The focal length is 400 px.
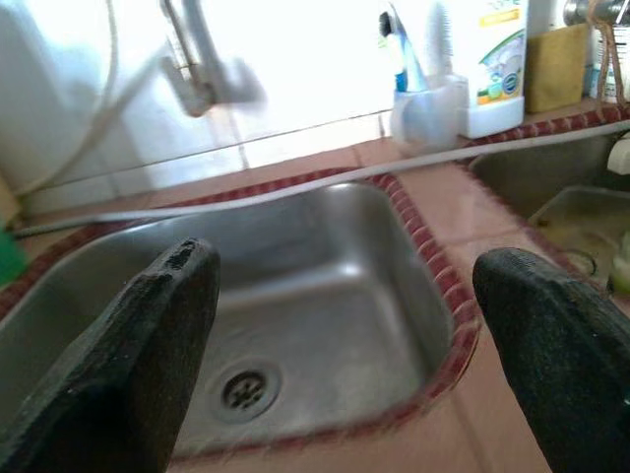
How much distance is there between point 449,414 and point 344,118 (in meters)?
0.416

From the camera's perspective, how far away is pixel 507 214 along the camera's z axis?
1.077ft

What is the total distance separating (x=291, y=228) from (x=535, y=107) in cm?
34.4

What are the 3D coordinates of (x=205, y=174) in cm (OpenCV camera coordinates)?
(-15.5, -8.0, 55.2)

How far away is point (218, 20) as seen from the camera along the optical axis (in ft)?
1.519

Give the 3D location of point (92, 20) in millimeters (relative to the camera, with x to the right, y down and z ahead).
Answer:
(-259, -244, 453)

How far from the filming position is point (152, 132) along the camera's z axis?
1.703 ft

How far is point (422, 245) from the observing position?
1.069 ft

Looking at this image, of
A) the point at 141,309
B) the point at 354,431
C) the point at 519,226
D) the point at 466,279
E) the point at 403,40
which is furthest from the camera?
the point at 403,40

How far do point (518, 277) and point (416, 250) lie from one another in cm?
25.1

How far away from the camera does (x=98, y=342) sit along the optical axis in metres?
0.060

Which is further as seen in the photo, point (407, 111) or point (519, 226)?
point (407, 111)

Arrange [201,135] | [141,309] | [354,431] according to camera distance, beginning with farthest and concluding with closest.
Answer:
[201,135], [354,431], [141,309]

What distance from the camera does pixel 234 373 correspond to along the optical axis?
0.456 m

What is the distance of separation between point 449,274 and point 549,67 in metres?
0.355

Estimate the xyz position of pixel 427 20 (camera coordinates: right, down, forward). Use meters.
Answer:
(0.135, -0.256, 0.474)

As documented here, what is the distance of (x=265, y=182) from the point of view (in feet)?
1.635

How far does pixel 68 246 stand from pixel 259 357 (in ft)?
0.868

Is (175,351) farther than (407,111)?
No

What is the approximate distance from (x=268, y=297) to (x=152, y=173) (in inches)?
9.23

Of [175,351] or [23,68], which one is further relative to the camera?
[23,68]

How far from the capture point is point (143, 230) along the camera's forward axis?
487mm

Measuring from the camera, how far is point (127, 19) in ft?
1.491
